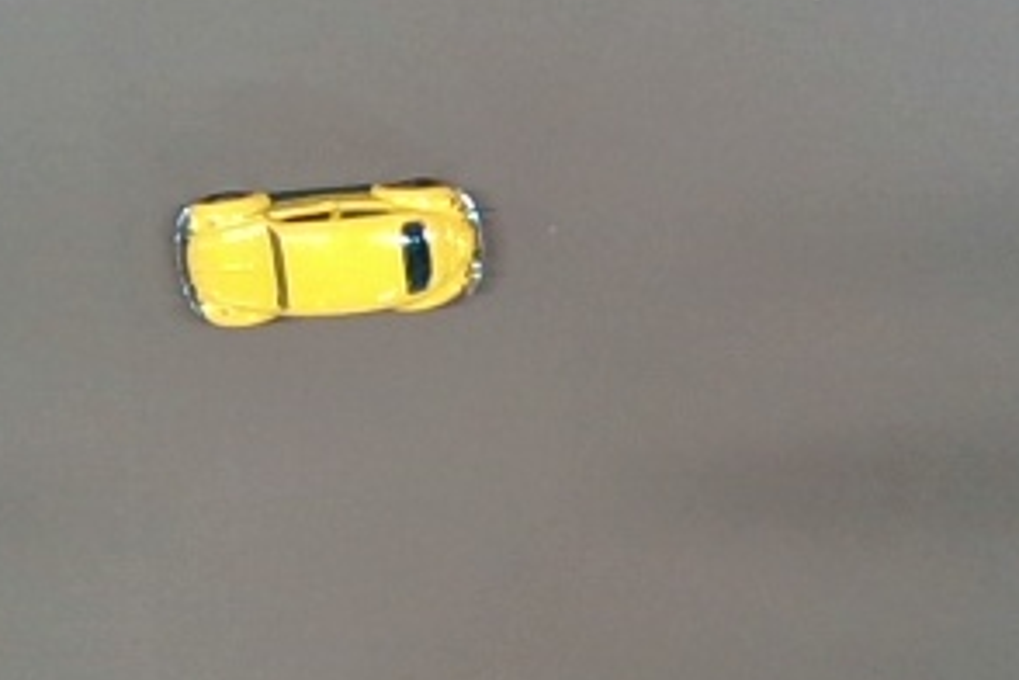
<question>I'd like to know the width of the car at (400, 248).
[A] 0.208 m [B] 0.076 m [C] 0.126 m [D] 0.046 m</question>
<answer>[D]</answer>
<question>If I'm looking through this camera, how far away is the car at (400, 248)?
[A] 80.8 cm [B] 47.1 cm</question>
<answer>[B]</answer>
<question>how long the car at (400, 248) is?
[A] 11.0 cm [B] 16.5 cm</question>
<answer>[A]</answer>
